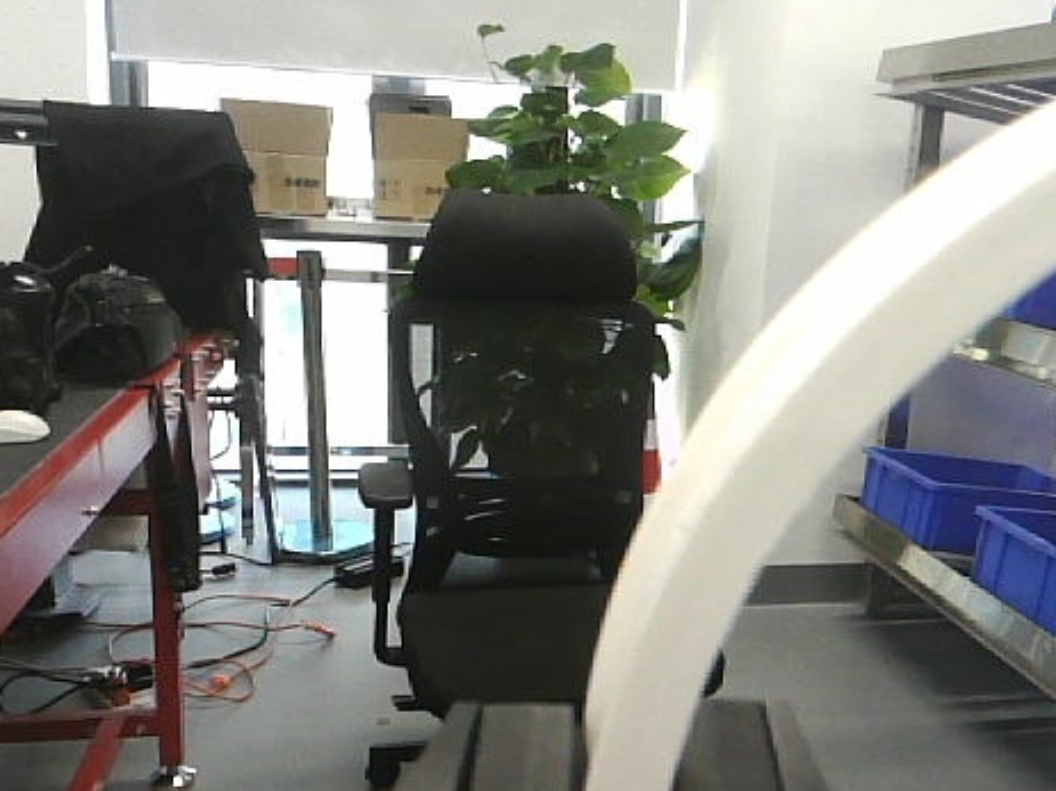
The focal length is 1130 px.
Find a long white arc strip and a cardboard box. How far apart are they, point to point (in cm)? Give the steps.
Long white arc strip: pixel (1043, 188), depth ≈ 7.3 cm
Cardboard box: pixel (283, 135), depth ≈ 288.2 cm
Difference in the image plane ≈ 112.7 cm
Depth difference = 288.2 − 7.3 = 280.9 cm
Straight-line distance = √(difference in the image plane² + depth difference²) = √(112.7² + 280.9²) = 302.7 cm
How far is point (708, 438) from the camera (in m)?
0.082
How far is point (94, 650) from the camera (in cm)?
250.2
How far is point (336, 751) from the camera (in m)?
2.166
